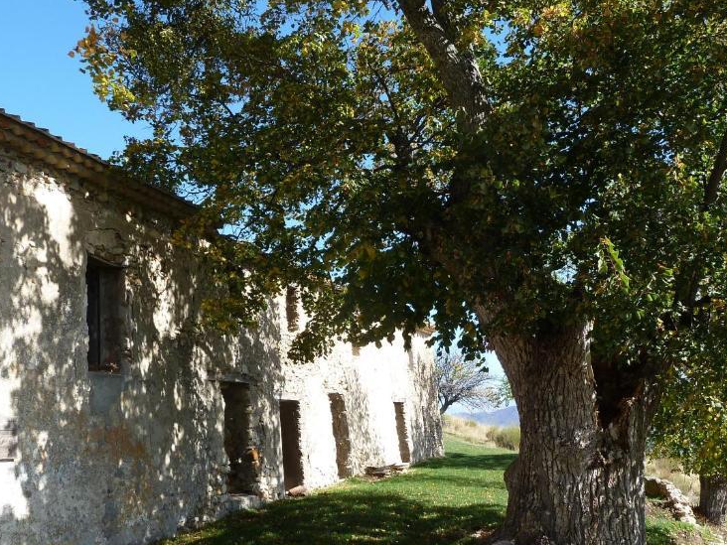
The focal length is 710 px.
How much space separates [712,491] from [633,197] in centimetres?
987

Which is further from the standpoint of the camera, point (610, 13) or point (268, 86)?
point (268, 86)

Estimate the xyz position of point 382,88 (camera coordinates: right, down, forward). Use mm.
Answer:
(313, -2982, 11723)

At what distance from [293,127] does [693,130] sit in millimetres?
5602

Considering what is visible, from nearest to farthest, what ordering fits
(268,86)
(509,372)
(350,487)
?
(509,372) < (268,86) < (350,487)

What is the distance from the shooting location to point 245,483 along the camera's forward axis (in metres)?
14.0

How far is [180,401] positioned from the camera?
39.5 feet

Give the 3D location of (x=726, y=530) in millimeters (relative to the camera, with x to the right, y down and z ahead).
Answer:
(7519, 5353, 14627)

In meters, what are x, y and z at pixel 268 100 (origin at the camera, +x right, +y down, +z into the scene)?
(-1.52, -2.74, 11.49)

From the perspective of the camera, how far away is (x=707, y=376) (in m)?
8.44

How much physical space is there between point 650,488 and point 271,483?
8288 millimetres

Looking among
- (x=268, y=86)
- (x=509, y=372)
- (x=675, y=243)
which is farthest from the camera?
(x=268, y=86)

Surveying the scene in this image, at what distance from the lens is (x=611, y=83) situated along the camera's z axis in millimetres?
8828

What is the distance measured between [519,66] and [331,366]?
1029cm

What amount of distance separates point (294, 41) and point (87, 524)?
7804 mm

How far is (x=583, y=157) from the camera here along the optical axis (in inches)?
349

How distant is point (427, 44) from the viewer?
32.1 ft

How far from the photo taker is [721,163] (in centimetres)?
827

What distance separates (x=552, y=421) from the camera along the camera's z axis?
905 cm

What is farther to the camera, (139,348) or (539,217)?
(139,348)

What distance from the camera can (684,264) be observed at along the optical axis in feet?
26.9

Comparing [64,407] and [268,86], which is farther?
[268,86]

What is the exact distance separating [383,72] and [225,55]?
254cm
